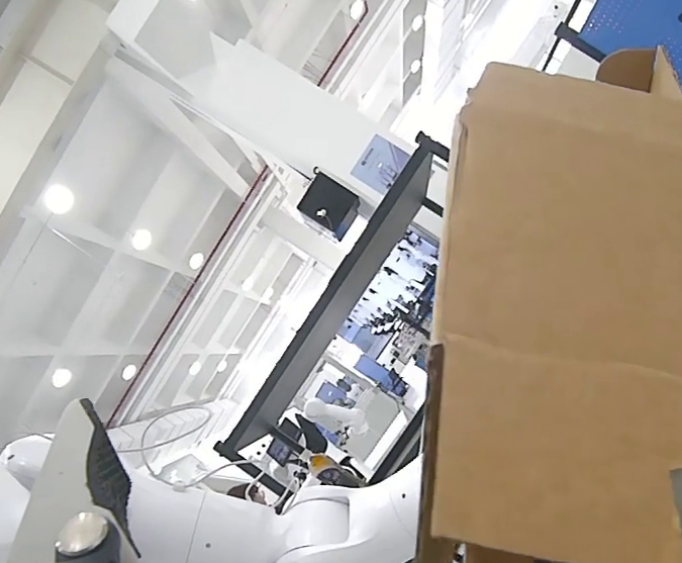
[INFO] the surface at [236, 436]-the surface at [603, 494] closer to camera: the surface at [603, 494]
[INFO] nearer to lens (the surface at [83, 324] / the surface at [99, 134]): the surface at [99, 134]
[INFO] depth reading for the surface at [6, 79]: 323cm
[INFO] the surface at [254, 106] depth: 407cm
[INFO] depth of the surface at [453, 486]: 7cm
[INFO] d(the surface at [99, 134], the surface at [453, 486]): 453cm
